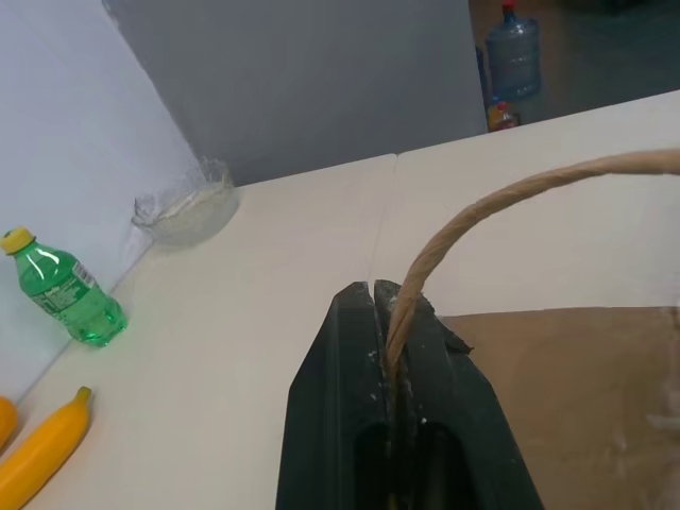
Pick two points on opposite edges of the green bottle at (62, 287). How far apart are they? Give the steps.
Physical span ≈ 16.0 cm
Endpoints: (8, 233), (112, 337)
Span in pixels = √((112 - 8)² + (337 - 233)²) = 147 px
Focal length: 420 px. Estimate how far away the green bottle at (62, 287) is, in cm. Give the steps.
Distance from the camera = focal length · physical span / span in pixels = 420 · 16.0 / 147 = 45.7 cm
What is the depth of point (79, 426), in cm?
38.8
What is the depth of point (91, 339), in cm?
49.7
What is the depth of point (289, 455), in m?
0.06
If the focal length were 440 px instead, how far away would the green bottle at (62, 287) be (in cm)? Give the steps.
Distance from the camera = focal length · physical span / span in pixels = 440 · 16.0 / 147 = 47.9 cm
